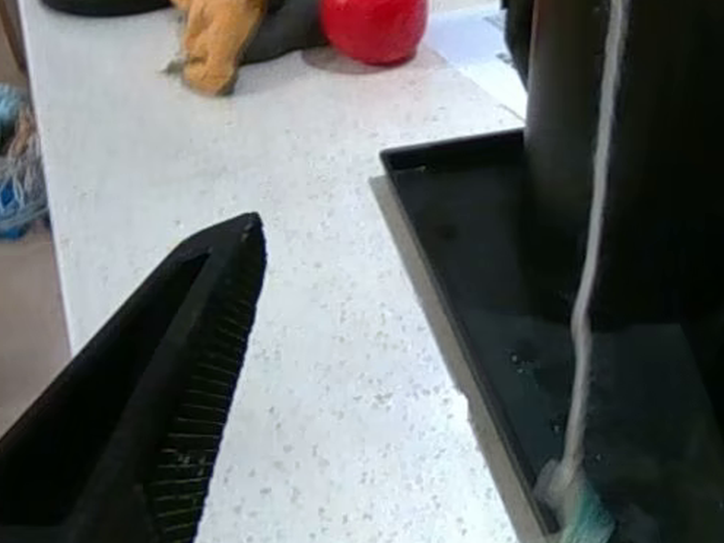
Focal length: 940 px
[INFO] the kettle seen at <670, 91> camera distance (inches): 15.0
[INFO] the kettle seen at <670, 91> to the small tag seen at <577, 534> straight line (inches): 7.3
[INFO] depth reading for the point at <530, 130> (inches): 18.0
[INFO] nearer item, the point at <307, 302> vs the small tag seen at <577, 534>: small tag seen at <577, 534>
